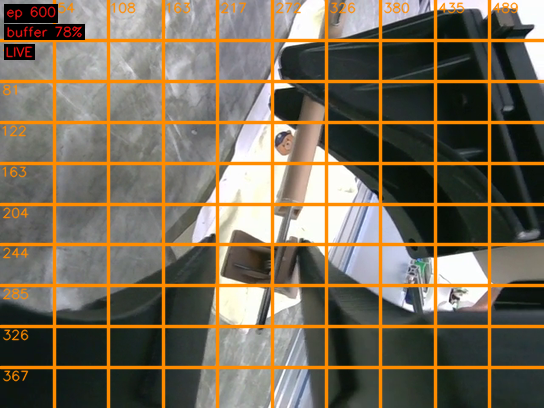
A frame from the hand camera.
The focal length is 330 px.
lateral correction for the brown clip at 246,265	left 4 millimeters
